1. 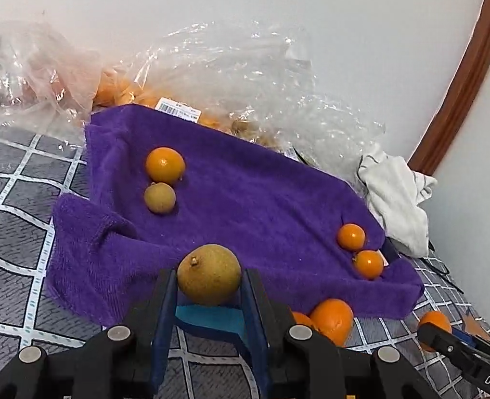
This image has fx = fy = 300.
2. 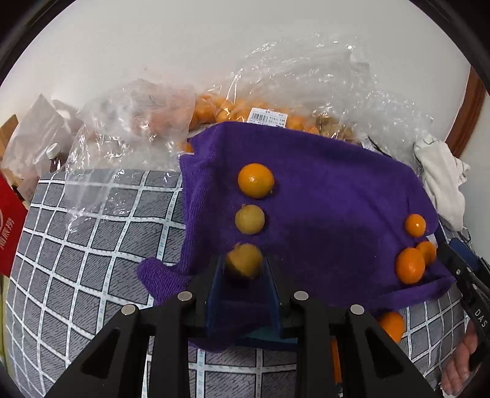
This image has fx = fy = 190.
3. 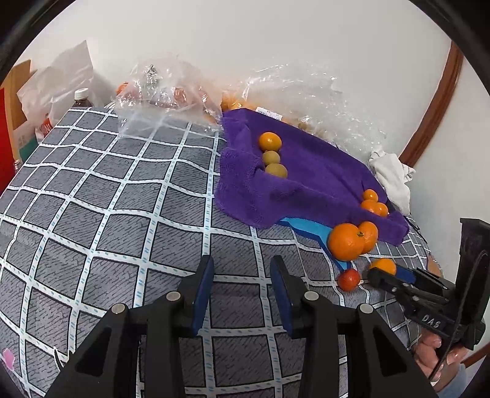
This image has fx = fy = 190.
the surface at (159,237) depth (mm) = 126
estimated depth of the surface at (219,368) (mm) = 80
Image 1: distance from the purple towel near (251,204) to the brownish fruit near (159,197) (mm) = 119
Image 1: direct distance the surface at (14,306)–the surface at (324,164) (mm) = 491
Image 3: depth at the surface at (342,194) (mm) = 286
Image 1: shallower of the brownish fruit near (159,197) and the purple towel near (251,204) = brownish fruit
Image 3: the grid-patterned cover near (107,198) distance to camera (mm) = 129
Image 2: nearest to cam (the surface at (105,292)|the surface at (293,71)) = surface at (105,292)
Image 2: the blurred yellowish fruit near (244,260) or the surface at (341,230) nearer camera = blurred yellowish fruit near (244,260)
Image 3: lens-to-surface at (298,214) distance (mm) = 192
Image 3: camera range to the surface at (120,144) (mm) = 178
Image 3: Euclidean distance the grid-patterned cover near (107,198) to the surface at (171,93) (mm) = 209
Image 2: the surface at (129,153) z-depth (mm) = 190
